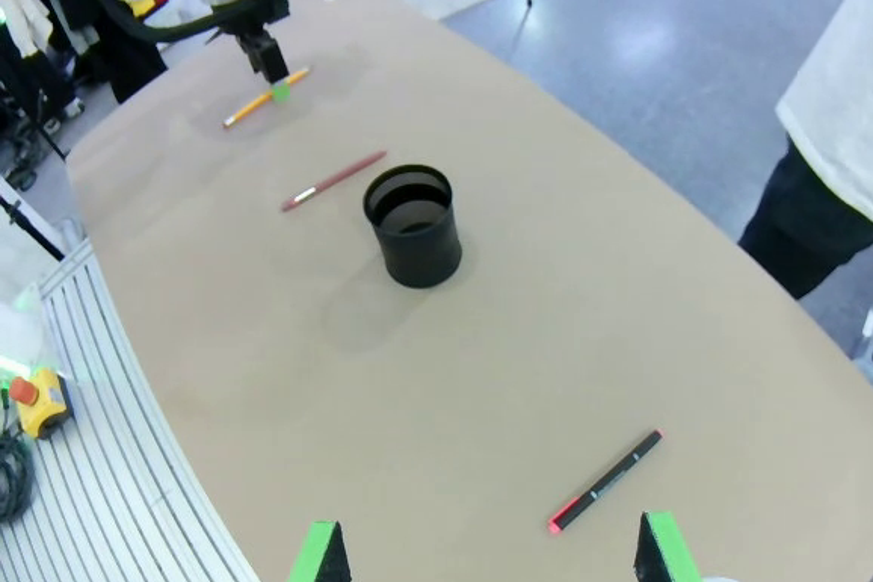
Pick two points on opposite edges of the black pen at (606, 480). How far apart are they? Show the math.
Actual span ≈ 13.4 cm
Edges: (550, 530), (661, 433)
Span in the image = sqrt((661 - 550)^2 + (530 - 433)^2) = 147 px
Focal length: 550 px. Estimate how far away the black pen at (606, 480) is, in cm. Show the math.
Depth = focal length * actual span / span in the image = 550 * 13.4 / 147 = 50.1 cm
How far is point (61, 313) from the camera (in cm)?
73.8
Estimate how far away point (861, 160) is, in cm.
59.4
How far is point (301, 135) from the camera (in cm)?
64.8
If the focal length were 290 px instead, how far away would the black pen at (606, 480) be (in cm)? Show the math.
Depth = focal length * actual span / span in the image = 290 * 13.4 / 147 = 26.4 cm
